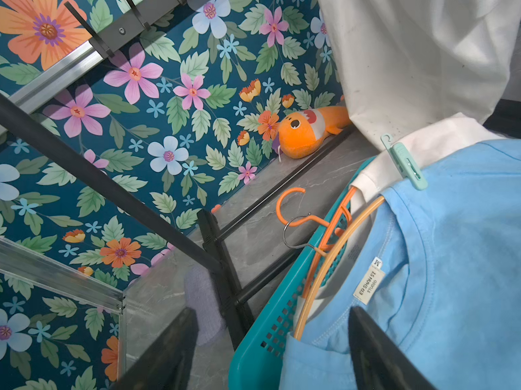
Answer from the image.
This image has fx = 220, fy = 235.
Q: Is the pixel column number of the t-shirt seen at <489, 300> lower than that of the image's centre column?
A: no
Q: If I rotate the picture 270 degrees clockwise, is the gripper above or below the pale green clothespin seen at <404, 160>?
A: below
Q: Would at least one of these be false in the camera view: 'the pale green clothespin seen at <404, 160> is left of the gripper', 'the gripper is right of the pale green clothespin seen at <404, 160>'?
A: yes
